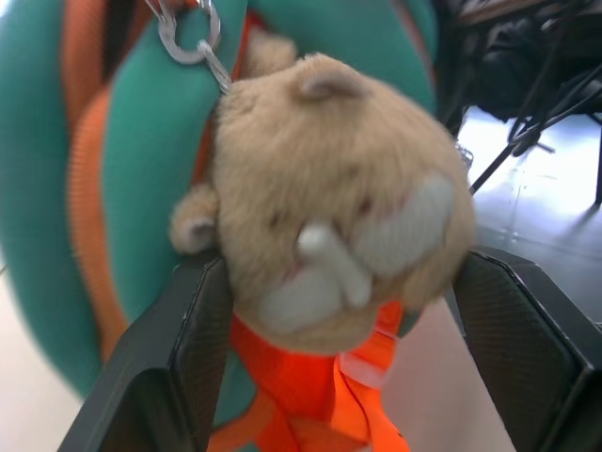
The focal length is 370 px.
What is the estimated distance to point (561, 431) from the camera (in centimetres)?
6.2

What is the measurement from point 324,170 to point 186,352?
0.044 meters

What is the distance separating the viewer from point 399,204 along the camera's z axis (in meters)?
0.080

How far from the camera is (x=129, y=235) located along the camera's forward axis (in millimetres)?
80

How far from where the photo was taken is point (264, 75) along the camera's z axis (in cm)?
9.1

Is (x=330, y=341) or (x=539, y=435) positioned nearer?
(x=539, y=435)

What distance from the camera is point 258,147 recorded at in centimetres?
8.1

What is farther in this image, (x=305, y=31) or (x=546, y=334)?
(x=305, y=31)

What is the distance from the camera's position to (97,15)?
81 millimetres

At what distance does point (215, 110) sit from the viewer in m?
0.086

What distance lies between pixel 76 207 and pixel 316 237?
0.177 ft

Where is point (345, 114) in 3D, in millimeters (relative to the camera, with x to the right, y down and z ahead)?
(10, -25, 81)

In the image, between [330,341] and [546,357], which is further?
[330,341]

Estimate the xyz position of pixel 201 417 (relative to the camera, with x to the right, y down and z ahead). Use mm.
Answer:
(-18, 35, 69)

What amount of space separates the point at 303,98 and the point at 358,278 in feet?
0.138

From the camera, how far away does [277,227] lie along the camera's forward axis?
8.1cm

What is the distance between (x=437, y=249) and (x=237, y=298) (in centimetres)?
4.9

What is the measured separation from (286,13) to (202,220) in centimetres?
6.1

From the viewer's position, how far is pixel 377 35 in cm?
10.9

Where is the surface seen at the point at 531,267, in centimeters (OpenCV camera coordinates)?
(4.7, 0.8, 7.5)

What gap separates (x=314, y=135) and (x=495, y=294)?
5.1 cm
